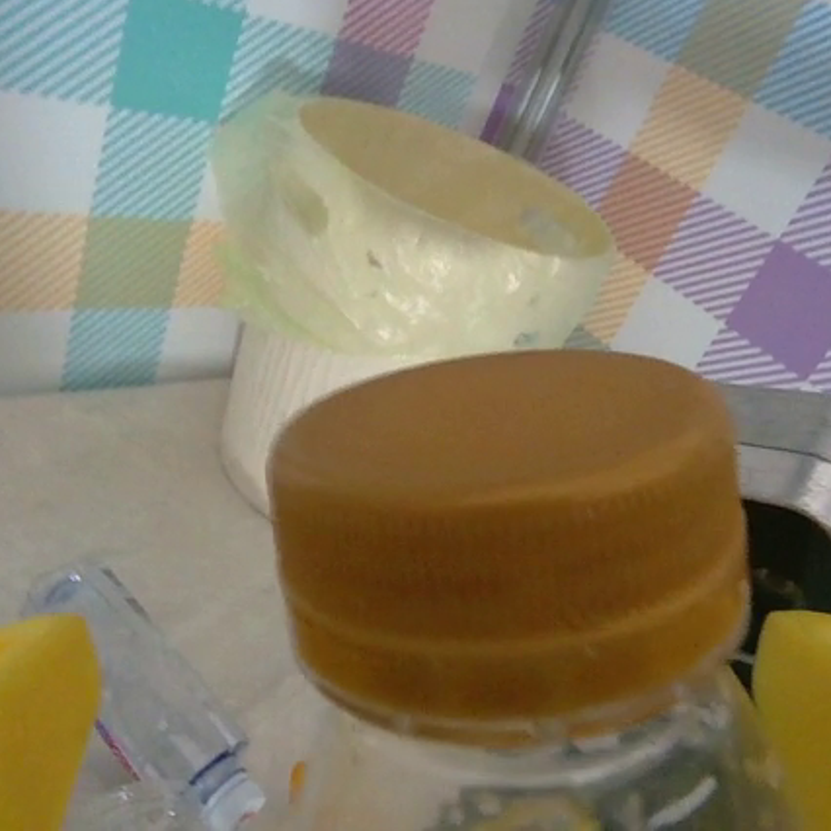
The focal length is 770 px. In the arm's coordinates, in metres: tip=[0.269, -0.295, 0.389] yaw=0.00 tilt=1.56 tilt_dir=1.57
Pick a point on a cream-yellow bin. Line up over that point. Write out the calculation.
Cream-yellow bin: pixel (391, 266)
Where the gripper would land: below the image
Gap right in the image ≈ 0.017 m
Gap up in the image ≈ 0.391 m
Image right, in the arm's axes = (cos(yaw), sin(yaw)) = (cos(0.00), sin(0.00)) = (1.000, 0.000)
Image up, in the arm's axes = (-sin(yaw), cos(yaw)) = (0.000, 1.000)
Move = gap right × image right + gap up × image up = 0.017 × (1.000, 0.000) + 0.391 × (0.000, 1.000) = (0.017, 0.391) m
New position = tip + move = (0.269, -0.295) + (0.017, 0.391) = (0.286, 0.096) m
Distance to move = √(0.017² + 0.391²) = 0.391 m
Lined up already (within 0.02 m)? 0.391 ≥ 0.02, so no
